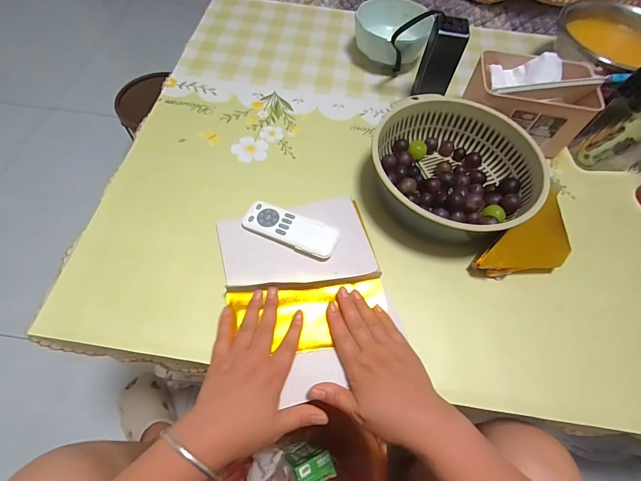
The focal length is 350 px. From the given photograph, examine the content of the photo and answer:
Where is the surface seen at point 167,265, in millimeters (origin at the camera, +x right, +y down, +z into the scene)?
(-196, 33, 437)

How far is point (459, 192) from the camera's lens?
0.504 metres

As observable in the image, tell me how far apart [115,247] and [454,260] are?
438 mm

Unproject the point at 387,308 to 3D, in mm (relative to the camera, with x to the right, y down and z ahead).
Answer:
(80, 83, 418)

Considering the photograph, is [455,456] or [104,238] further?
[104,238]

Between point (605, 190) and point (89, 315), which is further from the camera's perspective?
point (605, 190)

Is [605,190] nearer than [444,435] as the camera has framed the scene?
No

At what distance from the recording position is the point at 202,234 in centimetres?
46.1

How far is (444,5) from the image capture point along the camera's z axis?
108.3cm

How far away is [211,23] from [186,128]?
1.007 ft

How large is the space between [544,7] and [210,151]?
1173 mm

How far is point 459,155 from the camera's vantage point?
54.4cm

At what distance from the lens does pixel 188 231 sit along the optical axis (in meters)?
0.457

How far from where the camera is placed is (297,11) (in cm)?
74.4

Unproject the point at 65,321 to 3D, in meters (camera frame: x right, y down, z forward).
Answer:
(-0.284, 0.091, 0.379)

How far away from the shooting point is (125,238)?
42.8cm

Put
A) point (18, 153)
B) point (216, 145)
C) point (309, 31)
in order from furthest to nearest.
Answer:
point (18, 153) > point (309, 31) > point (216, 145)

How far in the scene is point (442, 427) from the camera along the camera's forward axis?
317 millimetres

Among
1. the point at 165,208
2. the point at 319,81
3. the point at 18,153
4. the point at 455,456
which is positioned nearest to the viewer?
the point at 455,456

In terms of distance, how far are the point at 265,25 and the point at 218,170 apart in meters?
0.394

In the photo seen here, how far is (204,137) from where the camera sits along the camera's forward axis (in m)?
0.545

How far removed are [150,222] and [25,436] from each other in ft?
2.934

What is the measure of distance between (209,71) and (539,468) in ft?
2.475
